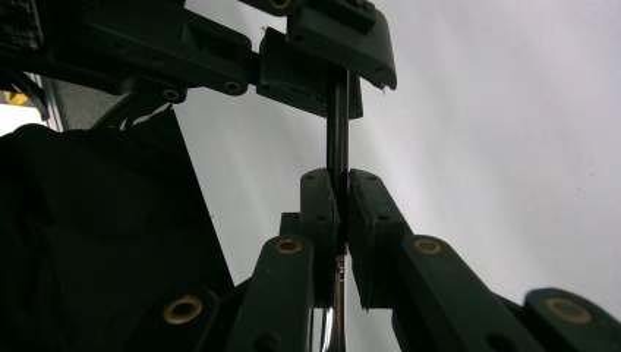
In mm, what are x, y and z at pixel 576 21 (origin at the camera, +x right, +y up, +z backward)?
(136, 79, -162)

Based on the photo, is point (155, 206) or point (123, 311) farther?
point (155, 206)

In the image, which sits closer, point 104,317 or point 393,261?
point 393,261

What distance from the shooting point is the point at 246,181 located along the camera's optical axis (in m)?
0.21

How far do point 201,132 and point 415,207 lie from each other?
14.7cm

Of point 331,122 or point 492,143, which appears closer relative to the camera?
point 331,122

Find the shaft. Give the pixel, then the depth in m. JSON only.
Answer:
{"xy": [337, 125], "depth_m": 0.090}

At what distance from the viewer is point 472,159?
6.74 inches

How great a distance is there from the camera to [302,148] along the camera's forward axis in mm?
198

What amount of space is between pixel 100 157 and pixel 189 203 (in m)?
0.09

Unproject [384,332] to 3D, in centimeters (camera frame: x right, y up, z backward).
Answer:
(4.2, -8.8, -17.7)

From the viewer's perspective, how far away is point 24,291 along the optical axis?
23.6 cm

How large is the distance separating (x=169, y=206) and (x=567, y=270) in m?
0.28

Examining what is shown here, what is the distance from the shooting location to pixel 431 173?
17.7 cm

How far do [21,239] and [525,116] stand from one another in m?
0.35

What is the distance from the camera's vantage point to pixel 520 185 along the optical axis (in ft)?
0.54

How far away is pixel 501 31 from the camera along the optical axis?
17.1 cm

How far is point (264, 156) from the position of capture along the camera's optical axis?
8.05 inches
